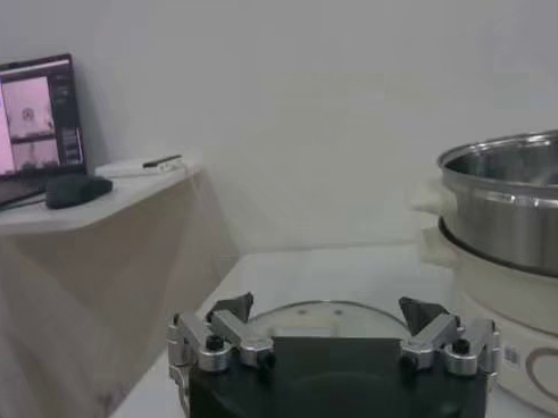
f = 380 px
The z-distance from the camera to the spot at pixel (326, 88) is 68.5 cm.
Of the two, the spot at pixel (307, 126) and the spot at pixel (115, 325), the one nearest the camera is the spot at pixel (307, 126).
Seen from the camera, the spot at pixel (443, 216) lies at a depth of 35.6 cm.
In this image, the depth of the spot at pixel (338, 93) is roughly 68.2 cm.
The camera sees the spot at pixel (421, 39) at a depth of 61.4 cm.
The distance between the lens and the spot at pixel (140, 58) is 77.5 cm.
